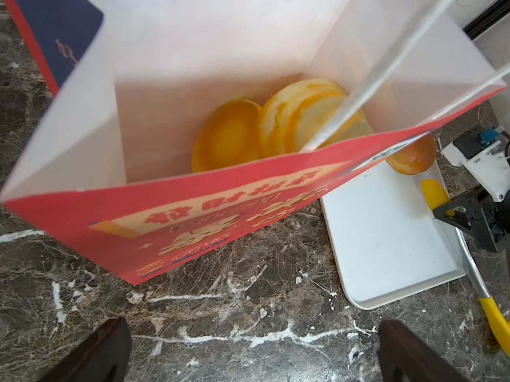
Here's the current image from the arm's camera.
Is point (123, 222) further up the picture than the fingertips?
Yes.
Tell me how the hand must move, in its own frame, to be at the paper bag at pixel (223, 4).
The move is 0.016 metres to the left, 0.105 metres up and 0.109 metres forward.
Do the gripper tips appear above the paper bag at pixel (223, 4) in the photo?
No.
